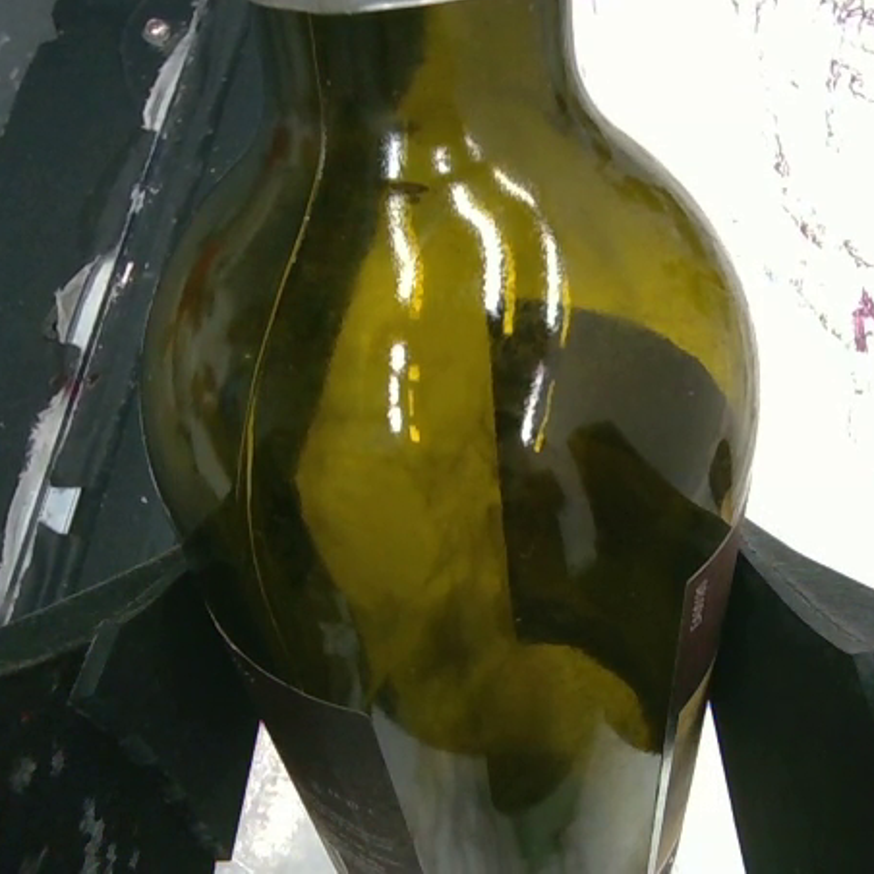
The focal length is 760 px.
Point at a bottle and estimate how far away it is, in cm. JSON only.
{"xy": [449, 372], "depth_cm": 6.8}
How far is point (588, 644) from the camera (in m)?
0.08
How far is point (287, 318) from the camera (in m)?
0.07
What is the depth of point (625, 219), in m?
0.08
